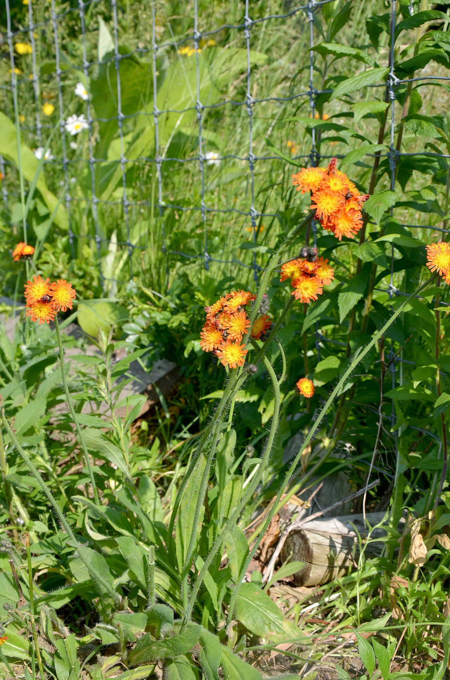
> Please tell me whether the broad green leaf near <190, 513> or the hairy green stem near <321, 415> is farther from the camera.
the broad green leaf
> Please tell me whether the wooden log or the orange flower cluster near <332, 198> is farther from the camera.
the wooden log
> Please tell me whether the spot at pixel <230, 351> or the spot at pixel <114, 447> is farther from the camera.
the spot at pixel <114, 447>
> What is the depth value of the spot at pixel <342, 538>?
Estimated at 81.0 centimeters.
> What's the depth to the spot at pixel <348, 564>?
Its depth is about 80.6 centimeters.
